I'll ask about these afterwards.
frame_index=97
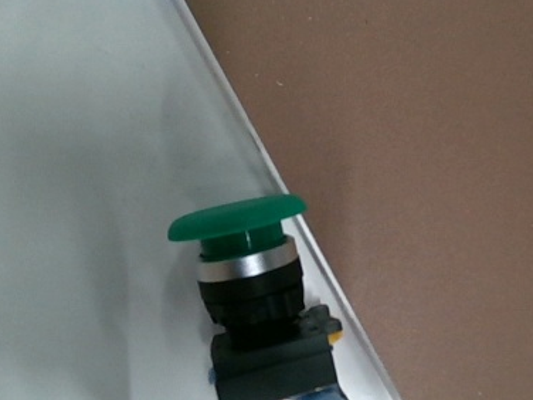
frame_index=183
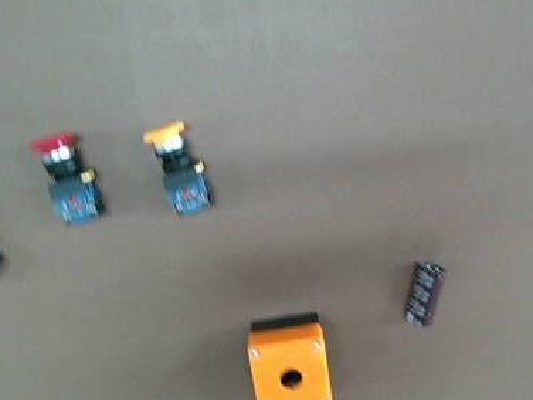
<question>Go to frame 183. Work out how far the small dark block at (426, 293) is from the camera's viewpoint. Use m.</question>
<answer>About 0.538 m from the camera.</answer>
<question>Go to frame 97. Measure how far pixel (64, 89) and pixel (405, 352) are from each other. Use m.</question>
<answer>Just about 0.183 m.</answer>
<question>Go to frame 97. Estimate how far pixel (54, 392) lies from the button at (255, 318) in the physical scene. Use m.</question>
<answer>roughly 0.106 m</answer>
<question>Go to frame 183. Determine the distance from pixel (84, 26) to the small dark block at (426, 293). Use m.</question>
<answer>roughly 0.404 m</answer>
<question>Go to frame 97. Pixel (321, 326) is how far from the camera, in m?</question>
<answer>0.158 m.</answer>
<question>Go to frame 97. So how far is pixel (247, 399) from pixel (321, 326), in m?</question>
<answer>I'd say 0.029 m.</answer>
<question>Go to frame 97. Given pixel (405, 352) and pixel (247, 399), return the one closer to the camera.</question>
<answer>I'd say pixel (247, 399).</answer>
